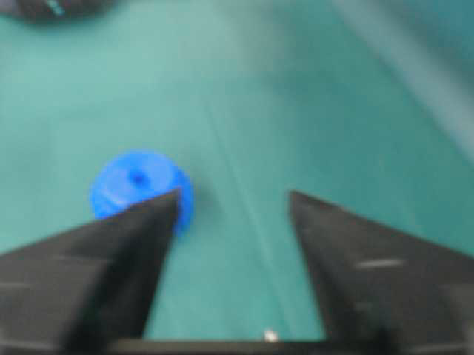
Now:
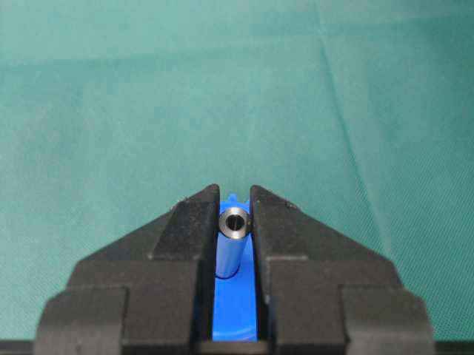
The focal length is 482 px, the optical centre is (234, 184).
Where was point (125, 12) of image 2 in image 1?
[79, 84]
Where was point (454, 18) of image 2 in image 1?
[280, 72]
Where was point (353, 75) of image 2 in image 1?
[220, 104]
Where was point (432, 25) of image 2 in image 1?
[267, 76]
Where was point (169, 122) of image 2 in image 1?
[109, 136]
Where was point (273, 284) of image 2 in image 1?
on the gripper
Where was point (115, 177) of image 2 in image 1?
[77, 166]
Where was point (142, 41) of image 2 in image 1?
[90, 97]
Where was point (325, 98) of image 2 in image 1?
[204, 117]
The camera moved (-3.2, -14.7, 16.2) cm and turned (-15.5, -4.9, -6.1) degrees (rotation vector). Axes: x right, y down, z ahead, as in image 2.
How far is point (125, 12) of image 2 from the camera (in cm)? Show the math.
Same point in image 1: (79, 84)
Lens distortion: small
Corrected for the turn = (79, 84) rotated by (15.5, 4.9, 6.1) degrees = (130, -75)
Disparity in y = -75 − 12 = -87 px
Pixels from centre = -75 − 184 = -259 px
Depth = (focal length × move down − pixels from centre × move ahead) / disparity = (482 × (-14.7) − (-259) × 16.2) / (-87) = (-7085.4 − (-4195.8)) / (-87) = -2889.6 / (-87) = 33.2 cm
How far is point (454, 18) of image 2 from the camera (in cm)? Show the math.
Same point in image 1: (280, 72)
Lens distortion: small
Corrected for the turn = (280, 72) rotated by (15.5, 4.9, 6.1) degrees = (350, -72)
Disparity in x = 350 − 454 = -104 px
Pixels from centre = 350 − 234 = 116 px
Depth = (focal length × move right − pixels from centre × move ahead) / disparity = (482 × (-3.2) − 116 × 16.2) / (-104) = (-1542.4 − 1879.2) / (-104) = -3421.6 / (-104) = 32.9 cm
